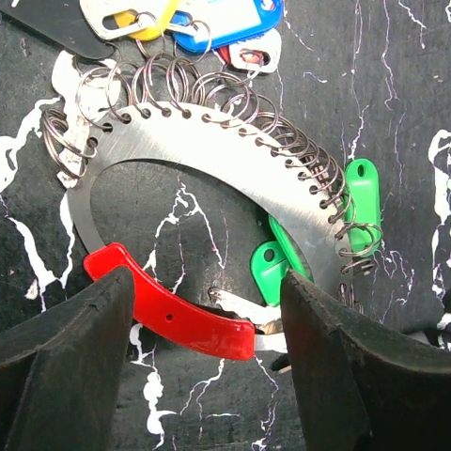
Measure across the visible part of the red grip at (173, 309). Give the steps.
Actual size ~ 8.1 cm
Endpoints: (87, 257), (251, 357)
Size in the image = sqrt((251 - 87)**2 + (357 - 257)**2) = 192 px
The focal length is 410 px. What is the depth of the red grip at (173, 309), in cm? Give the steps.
Depth = focal length * actual size / size in the image = 410 * 8.1 / 192 = 17.3 cm
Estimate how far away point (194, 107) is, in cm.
16.5
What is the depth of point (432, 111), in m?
0.22
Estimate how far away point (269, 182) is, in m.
0.17
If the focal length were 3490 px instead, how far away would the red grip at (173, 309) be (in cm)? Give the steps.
Depth = focal length * actual size / size in the image = 3490 * 8.1 / 192 = 147.2 cm
